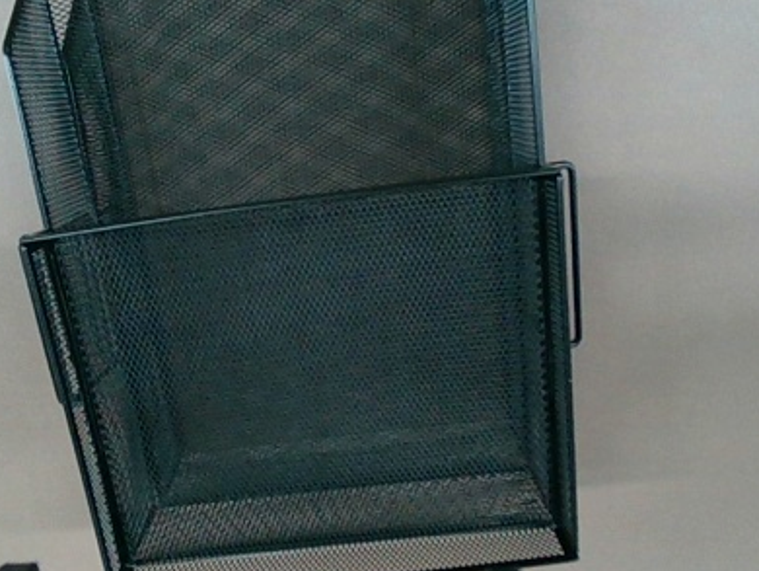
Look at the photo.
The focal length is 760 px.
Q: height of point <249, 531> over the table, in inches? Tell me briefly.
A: Point <249, 531> is 4.5 in above the table.
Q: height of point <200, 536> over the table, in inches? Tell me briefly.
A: Point <200, 536> is 4.3 in above the table.
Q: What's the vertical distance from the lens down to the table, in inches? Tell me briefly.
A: The lens's height over the table is 19.2 in.
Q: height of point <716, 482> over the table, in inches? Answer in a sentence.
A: Relative to the table, the height of point <716, 482> is 0.0 in.
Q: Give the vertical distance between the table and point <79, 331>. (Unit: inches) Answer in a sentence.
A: Relative to the table, the height of point <79, 331> is 4.9 in.
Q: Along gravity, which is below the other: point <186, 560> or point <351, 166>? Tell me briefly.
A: Of point <186, 560> and point <351, 166>, point <351, 166> is lower.
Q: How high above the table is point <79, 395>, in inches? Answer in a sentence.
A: Relative to the table, the height of point <79, 395> is 5.4 in.
